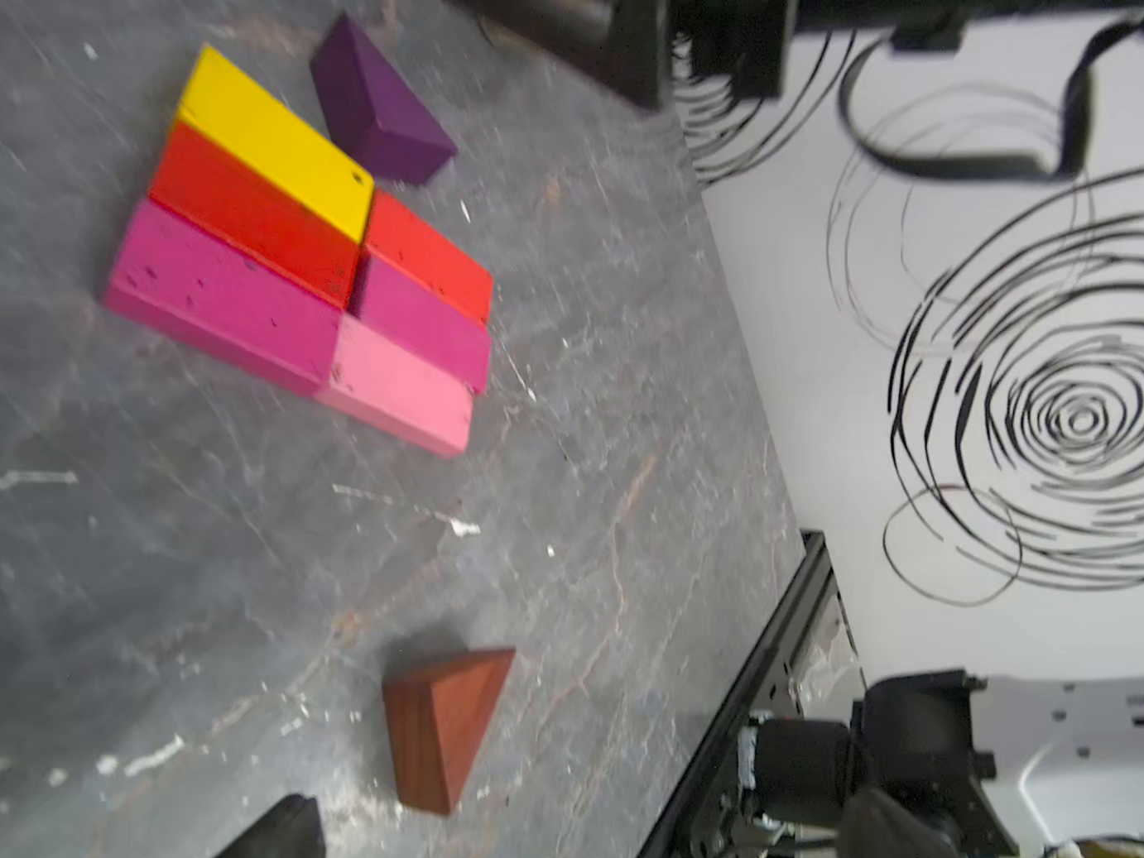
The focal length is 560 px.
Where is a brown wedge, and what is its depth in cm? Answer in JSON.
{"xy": [442, 727], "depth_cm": 18.3}
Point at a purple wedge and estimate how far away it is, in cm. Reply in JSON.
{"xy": [382, 112], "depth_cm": 21.1}
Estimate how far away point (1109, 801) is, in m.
0.26
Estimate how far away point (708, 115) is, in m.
0.56
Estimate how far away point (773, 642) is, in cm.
46.9
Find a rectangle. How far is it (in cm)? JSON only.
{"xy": [304, 248], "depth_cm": 19.1}
